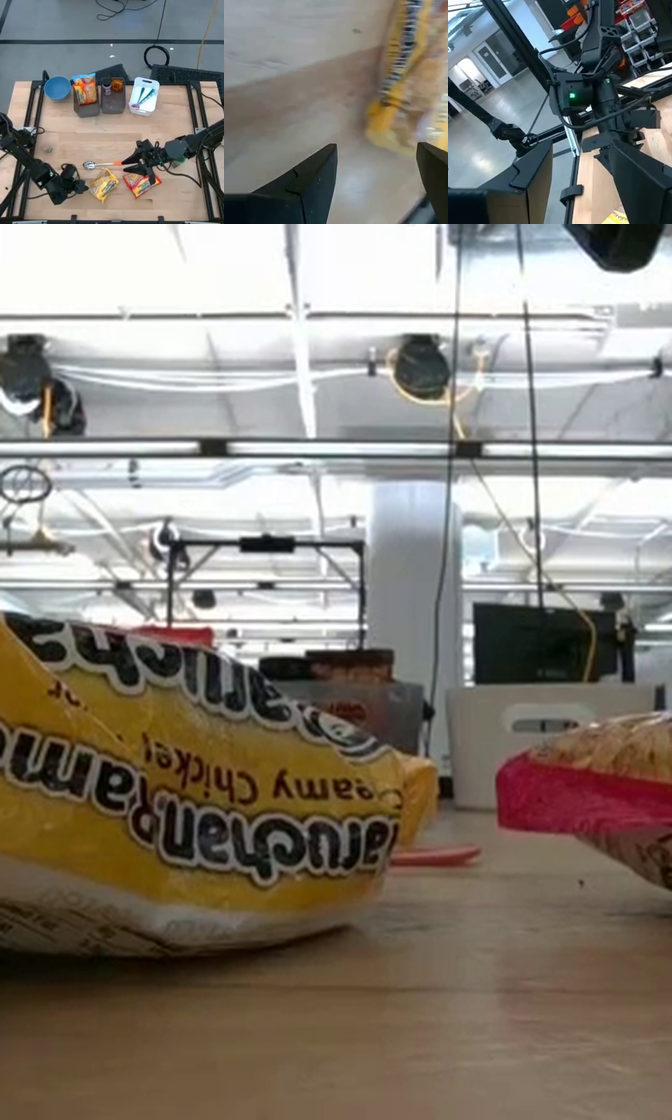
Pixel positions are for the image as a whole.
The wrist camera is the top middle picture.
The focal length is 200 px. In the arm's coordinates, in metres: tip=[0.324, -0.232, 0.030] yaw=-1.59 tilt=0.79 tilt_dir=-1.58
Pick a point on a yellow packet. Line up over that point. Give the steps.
Yellow packet: at (430, 81)
Going straight down, the gripper lands at: (334, 130)
Offset right in the image ≈ 0.057 m
Offset up in the image ≈ 0.029 m
Image right, in the arm's axes = (cos(yaw), sin(yaw)) = (cos(-1.59), sin(-1.59)) = (-0.019, -1.000)
Image up, in the arm's axes = (-sin(yaw), cos(yaw)) = (1.000, -0.019)
Move = offset right · image right + offset up · image up = 0.057 · (-0.019, -1.000) + 0.029 · (1.000, -0.019) = (0.028, -0.058) m
Target = tip + move = (0.324, -0.232) + (0.028, -0.058) = (0.352, -0.290) m
Length of the move = √(0.028² + (-0.058)²) = 0.064 m
Lined up to begin with (within 0.02 m)? 0.064 ≥ 0.02, so no
